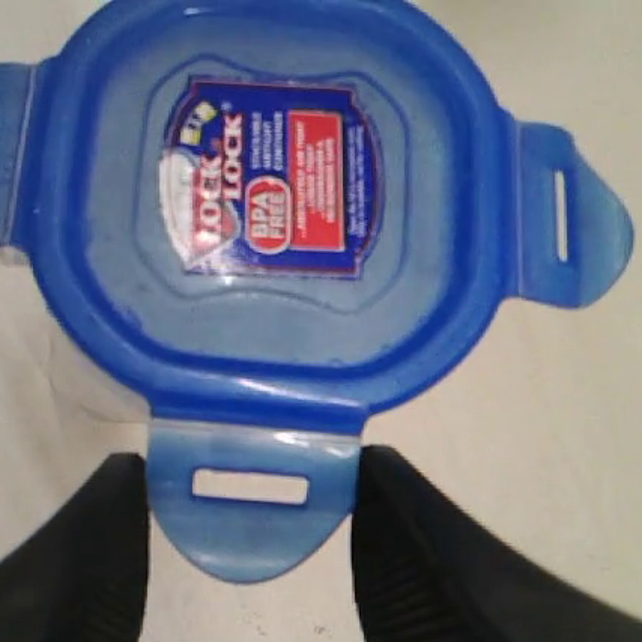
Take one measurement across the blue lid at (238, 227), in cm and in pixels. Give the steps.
Real size ≈ 8.5 cm
Edge pixels: (92, 357), (452, 40)
Apparent size = √((452 - 92)² + (357 - 40)²) = 480 px
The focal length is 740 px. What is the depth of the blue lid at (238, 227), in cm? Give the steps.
Distance from the camera = focal length × real size / apparent size = 740 × 8.5 / 480 = 13.1 cm
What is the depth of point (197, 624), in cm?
28.3
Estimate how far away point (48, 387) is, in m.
0.28
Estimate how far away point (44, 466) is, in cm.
27.4
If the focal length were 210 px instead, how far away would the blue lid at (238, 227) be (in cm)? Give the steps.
Distance from the camera = focal length × real size / apparent size = 210 × 8.5 / 480 = 3.7 cm
